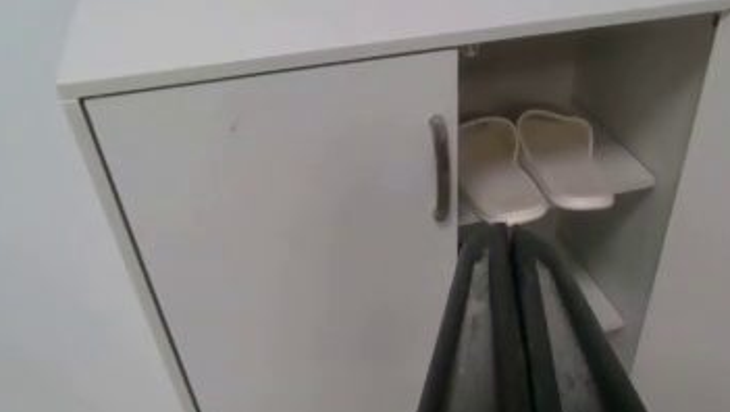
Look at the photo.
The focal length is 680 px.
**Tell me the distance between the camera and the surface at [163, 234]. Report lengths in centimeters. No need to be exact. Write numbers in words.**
fifty centimetres

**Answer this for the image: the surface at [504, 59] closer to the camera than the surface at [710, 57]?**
no

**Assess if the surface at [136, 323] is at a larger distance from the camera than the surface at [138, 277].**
yes

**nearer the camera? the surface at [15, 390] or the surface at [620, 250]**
the surface at [620, 250]

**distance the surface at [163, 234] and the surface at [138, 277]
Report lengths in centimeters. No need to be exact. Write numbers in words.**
four centimetres

